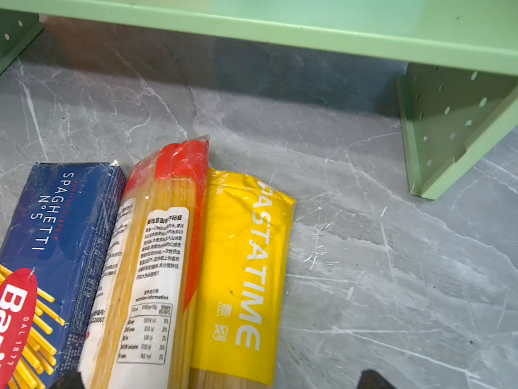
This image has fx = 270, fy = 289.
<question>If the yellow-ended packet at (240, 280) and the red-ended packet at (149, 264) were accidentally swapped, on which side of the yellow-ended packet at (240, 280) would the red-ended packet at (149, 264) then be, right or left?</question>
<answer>Right.</answer>
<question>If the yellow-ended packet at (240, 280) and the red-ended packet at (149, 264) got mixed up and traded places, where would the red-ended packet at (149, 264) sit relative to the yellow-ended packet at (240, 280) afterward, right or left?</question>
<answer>Right.</answer>
